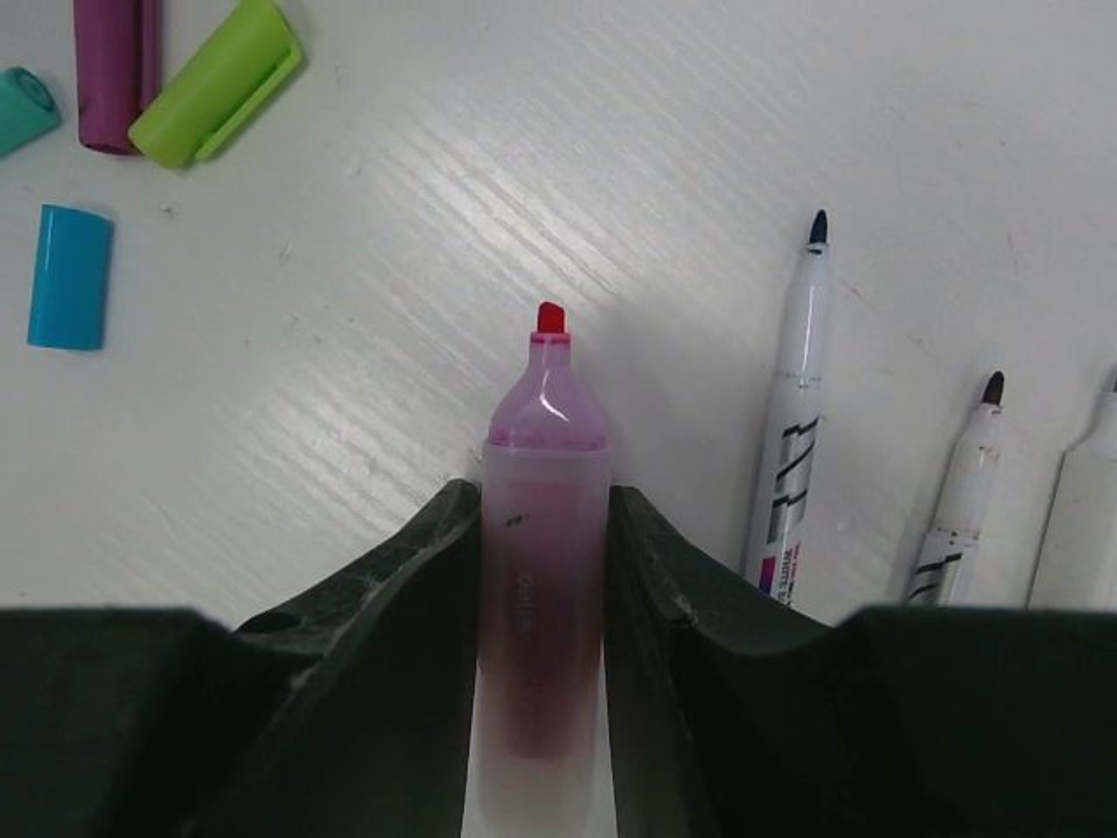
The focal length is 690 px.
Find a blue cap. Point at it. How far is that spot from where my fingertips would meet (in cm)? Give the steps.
Where the fingertips would meet: at (542, 499), depth ≈ 14.9 cm
Blue cap: at (75, 240), depth ≈ 14.5 cm
Forward = object depth - fingertip depth = 14.5 - 14.9 = -0.4 cm
Right of the fingertips ≈ -10.0 cm
Down from the fingertips ≈ -5.6 cm
Total distance = sqrt(forward^2 + right^2 + down^2) = sqrt((-0.4)^2 + (-10.0)^2 + (-5.6)^2) = 11.5 cm
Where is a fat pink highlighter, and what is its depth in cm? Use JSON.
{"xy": [545, 463], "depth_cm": 12.6}
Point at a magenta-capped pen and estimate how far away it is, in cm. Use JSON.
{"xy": [114, 30], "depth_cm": 13.9}
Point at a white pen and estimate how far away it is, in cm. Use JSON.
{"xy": [939, 580], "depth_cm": 14.2}
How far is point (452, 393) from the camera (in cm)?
15.0
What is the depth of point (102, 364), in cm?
15.4
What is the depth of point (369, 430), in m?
0.15
